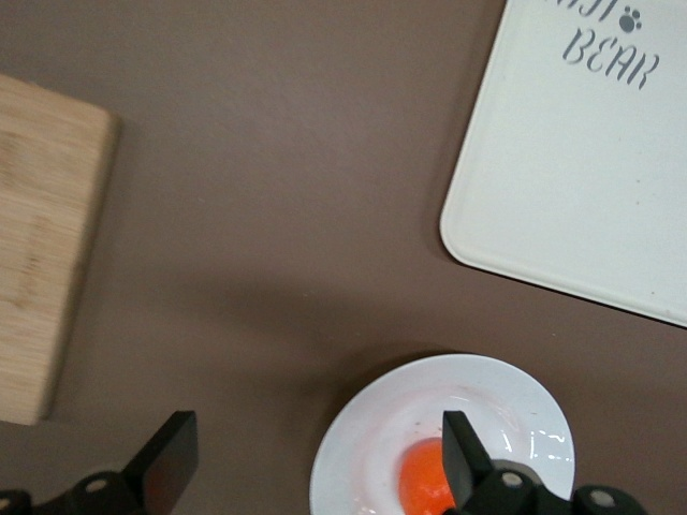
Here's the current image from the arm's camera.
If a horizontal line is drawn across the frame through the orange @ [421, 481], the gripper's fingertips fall above it.
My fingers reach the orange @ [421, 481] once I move 0.07 meters right, 0.12 meters down and 0.15 meters forward.
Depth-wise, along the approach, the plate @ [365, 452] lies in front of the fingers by 0.18 meters.
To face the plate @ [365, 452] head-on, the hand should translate 0.03 meters right and 0.11 meters down.
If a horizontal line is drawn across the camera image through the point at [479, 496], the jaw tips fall above it.
